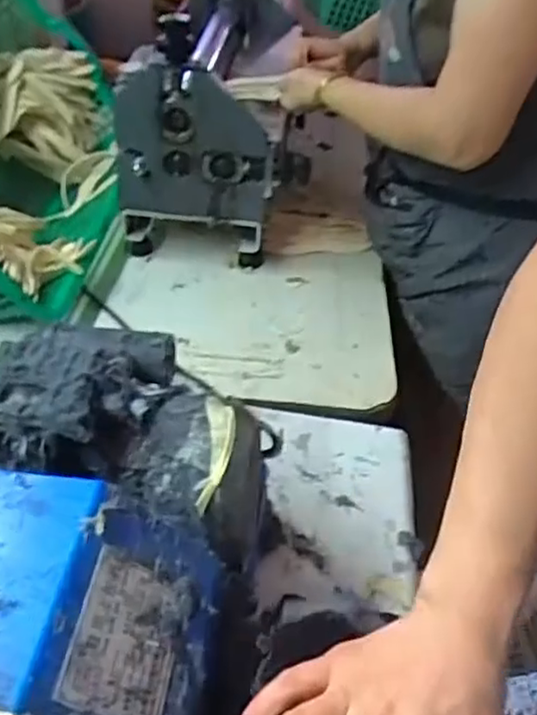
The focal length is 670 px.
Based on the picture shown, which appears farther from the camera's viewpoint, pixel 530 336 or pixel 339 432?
pixel 339 432

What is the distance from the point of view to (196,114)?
0.797m

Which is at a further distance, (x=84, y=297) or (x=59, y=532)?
(x=84, y=297)

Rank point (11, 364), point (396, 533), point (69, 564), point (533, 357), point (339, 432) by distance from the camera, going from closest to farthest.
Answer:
point (69, 564) < point (533, 357) < point (11, 364) < point (396, 533) < point (339, 432)

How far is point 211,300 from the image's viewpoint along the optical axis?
2.868 feet

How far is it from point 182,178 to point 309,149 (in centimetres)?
47.4

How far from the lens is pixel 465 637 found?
1.205ft

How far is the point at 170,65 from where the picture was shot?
75.8 centimetres

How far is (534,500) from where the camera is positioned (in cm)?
38.2

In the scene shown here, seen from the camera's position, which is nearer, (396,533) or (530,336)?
(530,336)

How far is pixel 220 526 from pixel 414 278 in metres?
0.540

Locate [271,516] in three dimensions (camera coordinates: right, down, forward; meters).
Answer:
(0.003, 0.149, 0.632)

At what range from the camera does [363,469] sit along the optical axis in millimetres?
696

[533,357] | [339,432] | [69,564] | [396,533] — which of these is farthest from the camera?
[339,432]

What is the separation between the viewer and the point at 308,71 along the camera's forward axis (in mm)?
815

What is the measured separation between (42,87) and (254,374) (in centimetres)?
52.6

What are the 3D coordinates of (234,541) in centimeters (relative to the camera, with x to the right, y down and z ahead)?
(-2.3, 12.3, 45.0)

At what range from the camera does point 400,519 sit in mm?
658

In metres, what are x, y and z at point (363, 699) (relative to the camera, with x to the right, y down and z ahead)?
(0.049, 0.179, 0.354)

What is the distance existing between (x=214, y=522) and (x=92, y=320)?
48.1 centimetres

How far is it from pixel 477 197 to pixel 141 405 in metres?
0.486

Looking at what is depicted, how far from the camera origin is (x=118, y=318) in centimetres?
84.4

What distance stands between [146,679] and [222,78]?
0.705 metres
